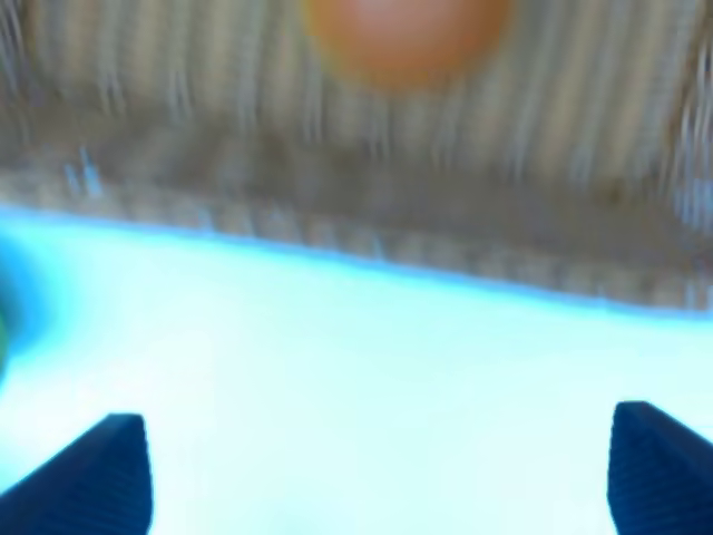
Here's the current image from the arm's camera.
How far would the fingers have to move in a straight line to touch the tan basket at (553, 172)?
roughly 160 mm
